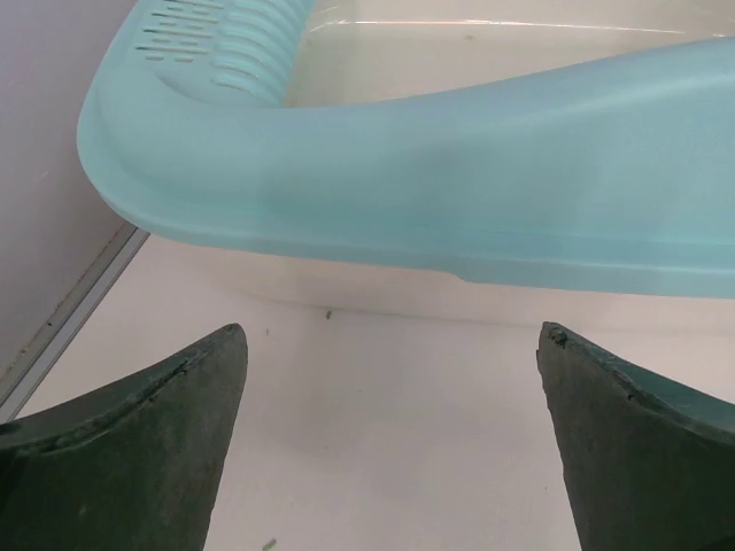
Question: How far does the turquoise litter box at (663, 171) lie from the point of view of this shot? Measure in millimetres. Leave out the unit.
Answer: 154

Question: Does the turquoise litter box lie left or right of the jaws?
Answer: right

